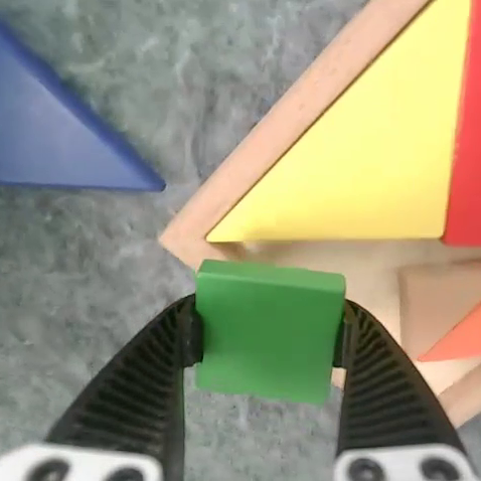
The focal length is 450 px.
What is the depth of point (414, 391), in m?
0.09
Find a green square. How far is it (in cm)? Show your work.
Pixel: (272, 317)
Edge pixels: (205, 323), (335, 339)
Span in pixels = √((335 − 205)² + (339 − 323)²) = 131 px
Real span ≈ 3.4 cm
Distance = focal length × real span ÷ span in pixels = 450 × 3.4 ÷ 131 = 11.7 cm
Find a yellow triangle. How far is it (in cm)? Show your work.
Pixel: (366, 175)
Edge pixels: (328, 110), (444, 221)
Span in pixels = √((444 − 328)² + (221 − 110)²) = 161 px
Real span ≈ 4.6 cm
Distance = focal length × real span ÷ span in pixels = 450 × 4.6 ÷ 161 = 12.9 cm
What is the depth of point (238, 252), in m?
0.14
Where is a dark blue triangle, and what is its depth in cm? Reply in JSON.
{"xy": [41, 138], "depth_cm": 12.5}
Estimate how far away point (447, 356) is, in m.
0.15
